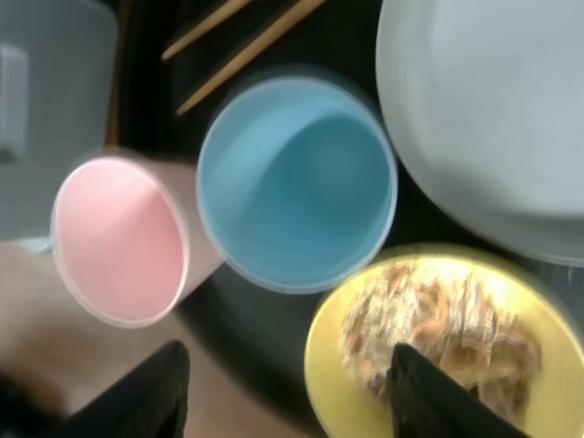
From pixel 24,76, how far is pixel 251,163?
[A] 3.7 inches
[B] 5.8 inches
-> B
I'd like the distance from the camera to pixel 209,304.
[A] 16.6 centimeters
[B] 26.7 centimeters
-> B
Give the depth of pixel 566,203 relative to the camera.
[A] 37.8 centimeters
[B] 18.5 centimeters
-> B
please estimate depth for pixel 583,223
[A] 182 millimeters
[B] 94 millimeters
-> A
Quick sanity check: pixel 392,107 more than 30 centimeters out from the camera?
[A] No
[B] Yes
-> A
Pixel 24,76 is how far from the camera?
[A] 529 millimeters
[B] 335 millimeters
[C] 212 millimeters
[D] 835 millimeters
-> C
